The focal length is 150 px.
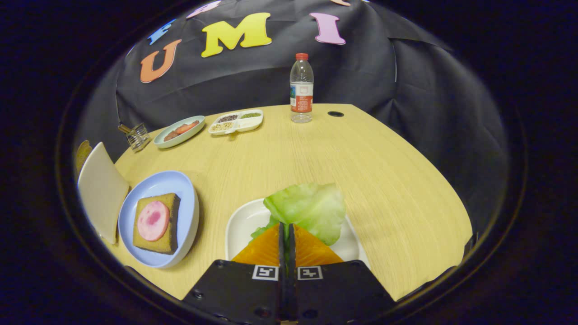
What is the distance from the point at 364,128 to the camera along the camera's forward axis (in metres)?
0.38

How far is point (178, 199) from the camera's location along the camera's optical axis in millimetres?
163

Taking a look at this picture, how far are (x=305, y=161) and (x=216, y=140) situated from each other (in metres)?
0.25

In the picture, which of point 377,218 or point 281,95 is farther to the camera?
point 281,95

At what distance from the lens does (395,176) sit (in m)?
0.22

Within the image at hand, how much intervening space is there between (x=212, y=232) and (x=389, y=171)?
312 millimetres

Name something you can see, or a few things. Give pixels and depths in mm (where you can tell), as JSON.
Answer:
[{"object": "blue plate", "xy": [189, 198], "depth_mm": 171}, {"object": "small wire rack", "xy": [135, 135]}, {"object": "white tray", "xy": [241, 225], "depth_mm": 156}, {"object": "water bottle", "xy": [300, 90]}, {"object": "pale green lettuce leaf", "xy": [309, 209]}, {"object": "white toaster", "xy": [101, 192]}]

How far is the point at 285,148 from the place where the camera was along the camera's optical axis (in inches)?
11.73

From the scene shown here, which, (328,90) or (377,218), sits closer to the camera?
(377,218)

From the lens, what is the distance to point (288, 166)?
0.25m

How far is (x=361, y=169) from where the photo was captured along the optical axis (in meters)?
0.24

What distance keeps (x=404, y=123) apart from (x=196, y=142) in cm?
97.5

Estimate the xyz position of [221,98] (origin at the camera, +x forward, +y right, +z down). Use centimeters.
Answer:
(58.4, -35.4, -38.6)

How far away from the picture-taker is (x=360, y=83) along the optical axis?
0.61 metres

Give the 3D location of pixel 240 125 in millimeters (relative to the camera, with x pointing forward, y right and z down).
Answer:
(376, -150, -131)

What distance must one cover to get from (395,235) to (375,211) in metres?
0.05

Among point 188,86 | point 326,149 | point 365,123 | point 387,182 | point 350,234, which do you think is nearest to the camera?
point 350,234

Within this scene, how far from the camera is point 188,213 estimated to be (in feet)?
0.49
